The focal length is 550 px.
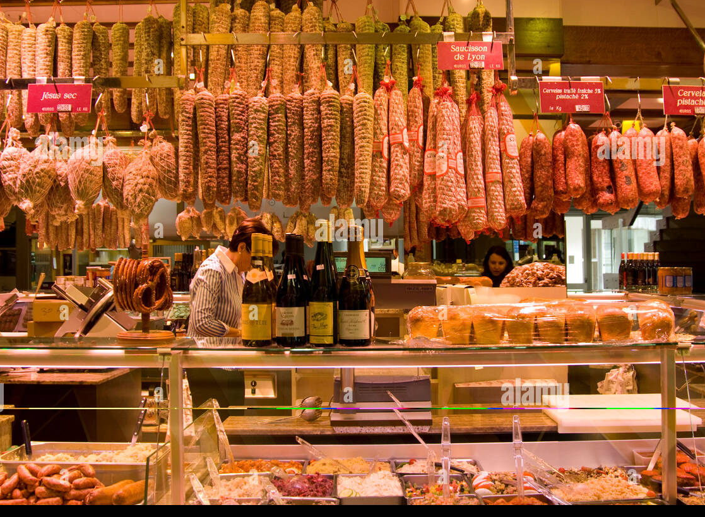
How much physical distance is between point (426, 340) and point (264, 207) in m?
5.06

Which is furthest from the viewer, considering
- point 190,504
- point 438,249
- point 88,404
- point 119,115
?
point 438,249

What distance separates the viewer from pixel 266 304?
7.27 feet

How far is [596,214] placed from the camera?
1112cm

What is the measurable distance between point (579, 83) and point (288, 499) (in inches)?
113

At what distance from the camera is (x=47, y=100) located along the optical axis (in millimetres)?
3346

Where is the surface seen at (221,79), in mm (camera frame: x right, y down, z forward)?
(-884, -1201, 3668)

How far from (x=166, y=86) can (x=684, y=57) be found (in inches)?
198

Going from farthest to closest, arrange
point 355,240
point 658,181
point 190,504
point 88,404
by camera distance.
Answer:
point 88,404, point 658,181, point 355,240, point 190,504

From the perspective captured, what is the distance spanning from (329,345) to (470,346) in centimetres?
56

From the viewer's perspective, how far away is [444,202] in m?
3.30

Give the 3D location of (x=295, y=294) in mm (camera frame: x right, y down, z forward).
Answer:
(-244, 155, 2336)

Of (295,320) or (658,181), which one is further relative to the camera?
(658,181)

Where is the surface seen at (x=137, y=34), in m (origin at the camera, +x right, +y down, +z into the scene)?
(-1.52, -1.58, 3.84)

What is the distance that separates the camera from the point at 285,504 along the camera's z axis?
7.56ft

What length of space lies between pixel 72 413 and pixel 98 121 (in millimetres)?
1885

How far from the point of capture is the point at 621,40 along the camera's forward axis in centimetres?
547

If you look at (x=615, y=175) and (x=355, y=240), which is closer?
(x=355, y=240)

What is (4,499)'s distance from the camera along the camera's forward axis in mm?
2306

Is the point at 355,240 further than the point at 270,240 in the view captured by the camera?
Yes

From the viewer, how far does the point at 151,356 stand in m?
2.12

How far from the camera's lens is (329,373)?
4217 mm

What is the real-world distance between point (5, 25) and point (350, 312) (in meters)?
3.52
